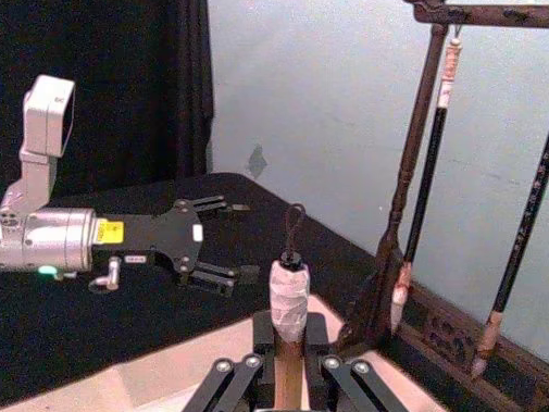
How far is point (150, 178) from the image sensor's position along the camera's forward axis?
3.307 ft

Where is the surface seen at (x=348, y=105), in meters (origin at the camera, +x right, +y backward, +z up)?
(0.110, -0.634, 0.149)

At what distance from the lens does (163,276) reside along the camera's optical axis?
572 millimetres

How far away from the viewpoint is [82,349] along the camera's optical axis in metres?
0.44

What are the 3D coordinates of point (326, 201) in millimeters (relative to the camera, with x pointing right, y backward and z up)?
(87, -721, 8)

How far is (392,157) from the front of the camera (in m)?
0.58

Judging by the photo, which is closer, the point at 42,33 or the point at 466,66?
the point at 466,66

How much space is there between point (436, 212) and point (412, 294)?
189 mm

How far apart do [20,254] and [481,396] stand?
0.39m

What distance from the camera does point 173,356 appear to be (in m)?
0.44

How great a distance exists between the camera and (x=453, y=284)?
0.54 metres

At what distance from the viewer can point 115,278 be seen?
0.36 metres

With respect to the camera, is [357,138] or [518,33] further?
[357,138]

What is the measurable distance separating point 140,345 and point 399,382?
0.869ft

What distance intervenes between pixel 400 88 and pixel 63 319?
0.49 m

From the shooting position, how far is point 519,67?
0.42 metres

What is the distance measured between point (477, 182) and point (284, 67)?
394 mm

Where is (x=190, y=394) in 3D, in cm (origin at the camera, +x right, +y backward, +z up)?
(-7.7, -39.6, -17.2)

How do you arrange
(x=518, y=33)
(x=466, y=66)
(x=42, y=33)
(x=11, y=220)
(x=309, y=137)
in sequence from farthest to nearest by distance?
(x=42, y=33), (x=309, y=137), (x=466, y=66), (x=518, y=33), (x=11, y=220)

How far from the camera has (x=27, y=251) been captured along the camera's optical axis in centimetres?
35.0

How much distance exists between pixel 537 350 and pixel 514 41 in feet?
1.08

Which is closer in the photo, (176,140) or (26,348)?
(26,348)

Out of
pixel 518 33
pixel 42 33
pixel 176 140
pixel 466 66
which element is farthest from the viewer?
pixel 176 140
